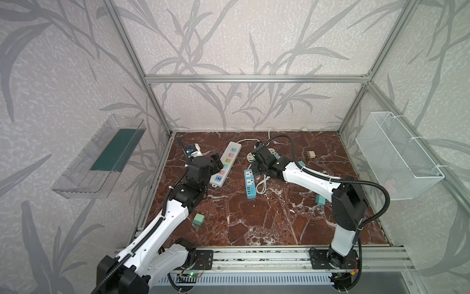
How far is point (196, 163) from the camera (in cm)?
57.2
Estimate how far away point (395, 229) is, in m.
0.835
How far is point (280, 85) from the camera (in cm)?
102.9
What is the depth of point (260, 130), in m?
1.283
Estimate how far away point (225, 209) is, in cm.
90.3
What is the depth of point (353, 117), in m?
1.158
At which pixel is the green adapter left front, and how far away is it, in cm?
(198, 219), 84.7 cm
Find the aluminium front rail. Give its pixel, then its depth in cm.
(206, 260), 74.9 cm
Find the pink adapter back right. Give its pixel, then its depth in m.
(311, 154), 1.097 m
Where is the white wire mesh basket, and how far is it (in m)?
(409, 171), 0.617 m
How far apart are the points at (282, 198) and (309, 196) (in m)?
0.140
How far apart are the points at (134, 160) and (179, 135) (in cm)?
36.2
